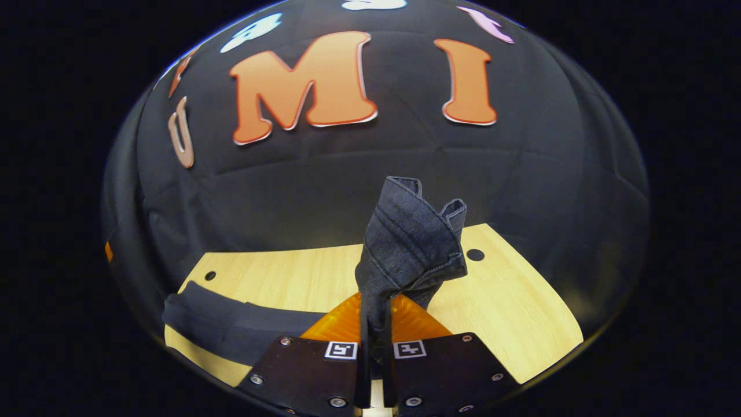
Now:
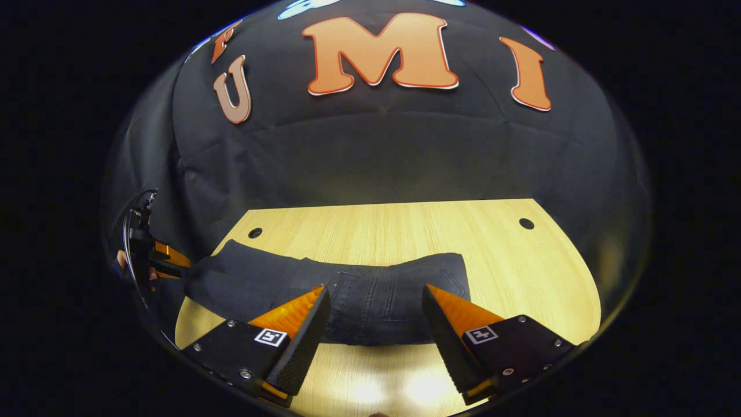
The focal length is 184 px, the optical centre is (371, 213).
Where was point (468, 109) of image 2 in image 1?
[391, 141]
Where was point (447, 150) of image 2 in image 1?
[374, 188]
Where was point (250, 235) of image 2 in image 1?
[206, 277]
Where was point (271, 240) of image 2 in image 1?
[222, 283]
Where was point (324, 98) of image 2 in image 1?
[248, 147]
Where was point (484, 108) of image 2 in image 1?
[412, 136]
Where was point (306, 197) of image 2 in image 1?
[251, 241]
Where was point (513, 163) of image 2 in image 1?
[455, 190]
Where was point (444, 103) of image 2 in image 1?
[366, 138]
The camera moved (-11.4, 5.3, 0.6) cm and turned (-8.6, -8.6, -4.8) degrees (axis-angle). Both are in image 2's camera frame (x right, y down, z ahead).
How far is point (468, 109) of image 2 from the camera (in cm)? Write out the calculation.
Same point in image 1: (391, 141)
Lens distortion: too large to triangulate
Depth by eye ≈ 33.0 cm
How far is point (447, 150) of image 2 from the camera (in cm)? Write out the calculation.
Same point in image 1: (374, 188)
Lens distortion: too large to triangulate
Depth by eye ≈ 42.4 cm
